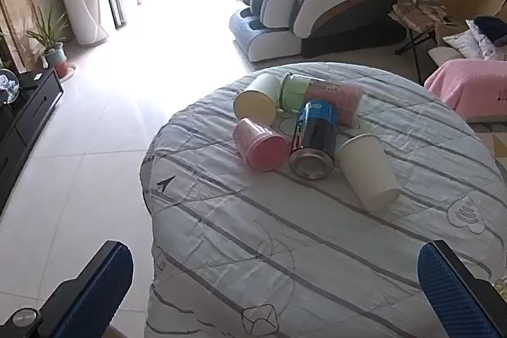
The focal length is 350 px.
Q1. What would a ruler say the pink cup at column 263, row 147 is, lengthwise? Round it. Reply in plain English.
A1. 9 centimetres, roughly.

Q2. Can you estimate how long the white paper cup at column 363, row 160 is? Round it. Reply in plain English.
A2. 10 centimetres.

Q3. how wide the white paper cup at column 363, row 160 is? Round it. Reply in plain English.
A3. Close to 6 centimetres.

